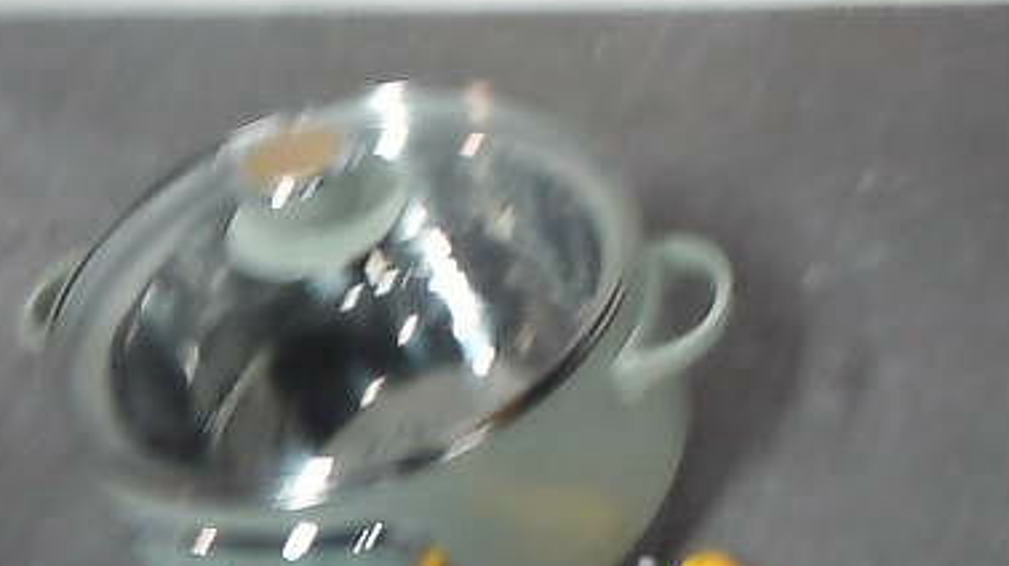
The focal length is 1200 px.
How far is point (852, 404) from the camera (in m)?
0.560
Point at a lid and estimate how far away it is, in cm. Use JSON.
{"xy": [388, 289], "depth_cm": 56.9}
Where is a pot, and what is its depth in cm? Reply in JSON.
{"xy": [369, 364], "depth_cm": 58.5}
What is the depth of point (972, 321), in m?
0.583
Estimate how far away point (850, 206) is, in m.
0.654
